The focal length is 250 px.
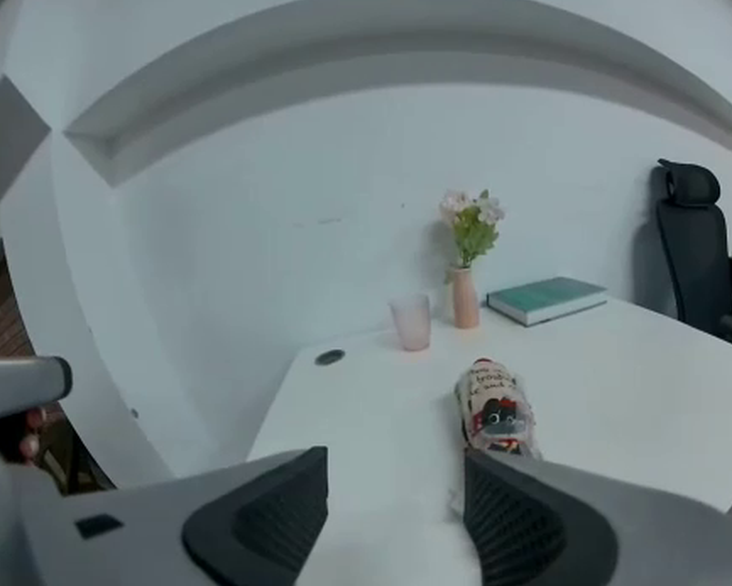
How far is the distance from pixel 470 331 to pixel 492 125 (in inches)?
20.56

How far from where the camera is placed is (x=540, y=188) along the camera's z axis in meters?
0.580

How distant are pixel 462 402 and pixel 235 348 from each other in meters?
0.623

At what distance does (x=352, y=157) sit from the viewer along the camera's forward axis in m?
0.573

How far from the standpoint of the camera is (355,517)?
0.603 feet

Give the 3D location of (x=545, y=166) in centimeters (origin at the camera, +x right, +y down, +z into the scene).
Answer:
(46.8, -35.8, 56.7)

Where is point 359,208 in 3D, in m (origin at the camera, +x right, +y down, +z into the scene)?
(-0.017, -0.198, 0.595)

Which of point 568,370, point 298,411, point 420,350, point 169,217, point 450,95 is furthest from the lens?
point 169,217

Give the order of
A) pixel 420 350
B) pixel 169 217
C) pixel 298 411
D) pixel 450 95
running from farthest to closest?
pixel 169 217 → pixel 450 95 → pixel 420 350 → pixel 298 411

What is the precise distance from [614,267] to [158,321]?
141.9 centimetres

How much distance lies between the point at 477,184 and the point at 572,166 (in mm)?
317

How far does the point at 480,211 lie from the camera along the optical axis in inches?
18.81

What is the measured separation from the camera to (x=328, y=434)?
0.308 m

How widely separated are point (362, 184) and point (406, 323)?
34.0 centimetres

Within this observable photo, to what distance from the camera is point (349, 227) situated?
60.3 cm

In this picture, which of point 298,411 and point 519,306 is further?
point 519,306

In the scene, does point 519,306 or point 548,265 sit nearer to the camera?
point 519,306

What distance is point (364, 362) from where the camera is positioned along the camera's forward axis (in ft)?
1.605

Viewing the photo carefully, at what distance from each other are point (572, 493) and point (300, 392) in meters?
0.446

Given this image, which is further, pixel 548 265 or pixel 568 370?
pixel 548 265

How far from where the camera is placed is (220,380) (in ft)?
2.220

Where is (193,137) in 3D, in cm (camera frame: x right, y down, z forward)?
(-43.8, -40.1, 55.4)

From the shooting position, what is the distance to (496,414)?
191 millimetres
